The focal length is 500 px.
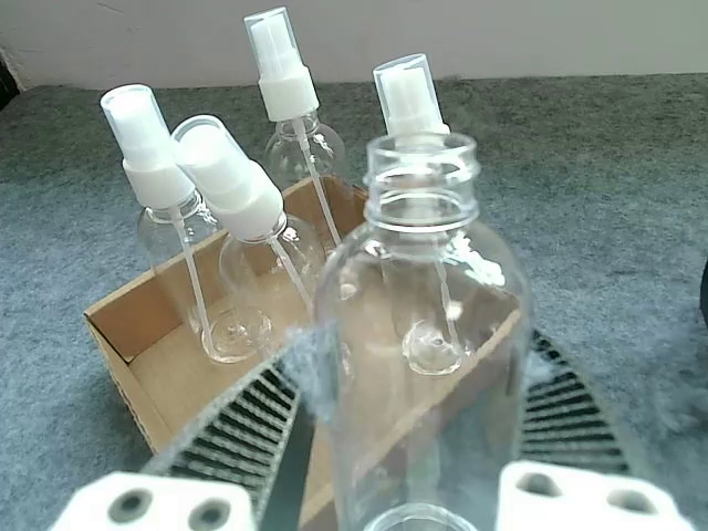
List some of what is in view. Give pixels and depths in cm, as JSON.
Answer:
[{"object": "cardboard box", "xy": [123, 333], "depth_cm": 26.0}]

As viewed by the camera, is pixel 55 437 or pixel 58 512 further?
pixel 55 437

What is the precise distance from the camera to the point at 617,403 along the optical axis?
223 mm

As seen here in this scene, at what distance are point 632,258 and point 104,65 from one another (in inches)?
19.50

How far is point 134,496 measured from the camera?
7.7 centimetres

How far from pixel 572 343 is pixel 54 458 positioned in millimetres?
256

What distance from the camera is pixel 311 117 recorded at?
21.6cm

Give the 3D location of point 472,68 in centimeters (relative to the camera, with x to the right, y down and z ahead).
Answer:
(10.2, -16.7, 42.7)

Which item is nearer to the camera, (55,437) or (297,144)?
(297,144)

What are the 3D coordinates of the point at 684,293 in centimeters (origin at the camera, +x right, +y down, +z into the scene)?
(16.9, 1.5, 25.7)

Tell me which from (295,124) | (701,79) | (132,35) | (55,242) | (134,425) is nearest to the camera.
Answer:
(295,124)

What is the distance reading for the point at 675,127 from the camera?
1.146 ft

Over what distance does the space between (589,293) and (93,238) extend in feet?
1.044

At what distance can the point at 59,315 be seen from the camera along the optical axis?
0.303 m

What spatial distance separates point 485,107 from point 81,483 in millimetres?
361

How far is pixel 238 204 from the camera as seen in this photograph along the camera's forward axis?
0.157 meters

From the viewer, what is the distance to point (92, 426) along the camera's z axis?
0.249 m

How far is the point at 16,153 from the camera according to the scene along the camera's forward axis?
444mm
